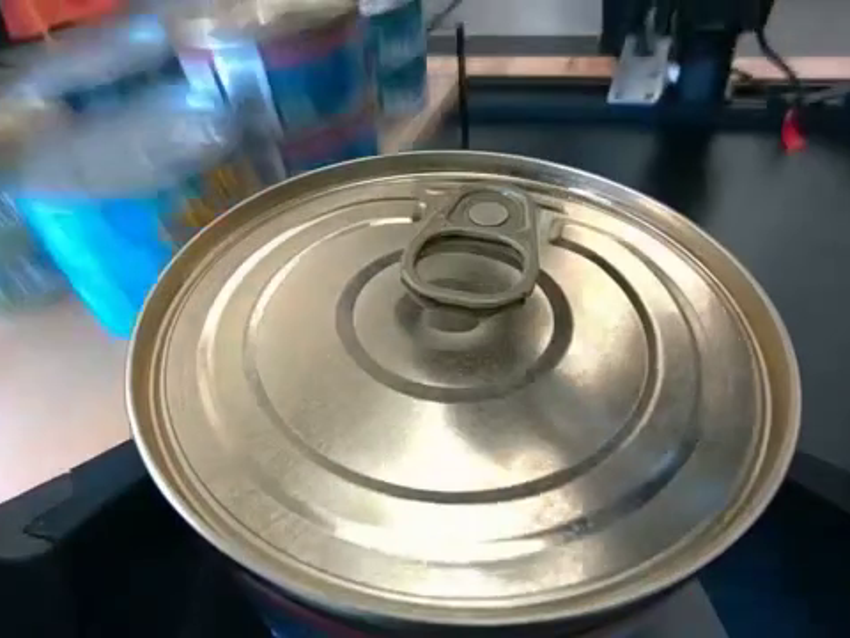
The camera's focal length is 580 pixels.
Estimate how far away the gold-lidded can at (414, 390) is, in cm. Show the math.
Physical size ≈ 8.8 cm
Edges: (126, 390), (799, 390)
Size in the image = 799 - 126 = 673 px
Depth = focal length · physical size / size in the image = 580 · 8.8 / 673 = 7.6 cm
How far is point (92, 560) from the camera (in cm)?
6.5
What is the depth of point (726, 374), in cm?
7.7
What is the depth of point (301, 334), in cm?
8.3
